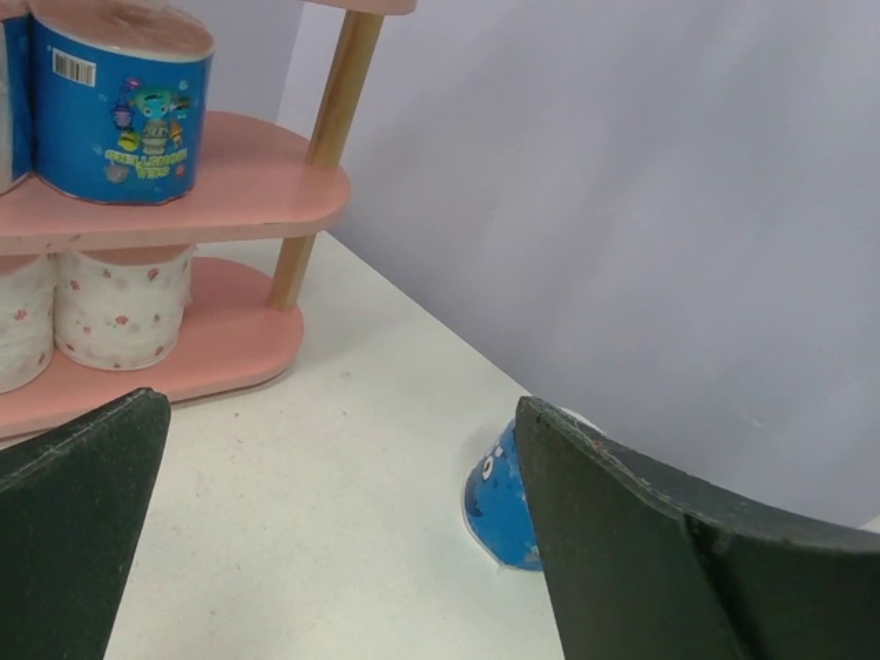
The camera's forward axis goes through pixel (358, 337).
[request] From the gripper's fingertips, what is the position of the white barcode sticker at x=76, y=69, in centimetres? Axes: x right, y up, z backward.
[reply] (-15.3, 16.8, -18.2)
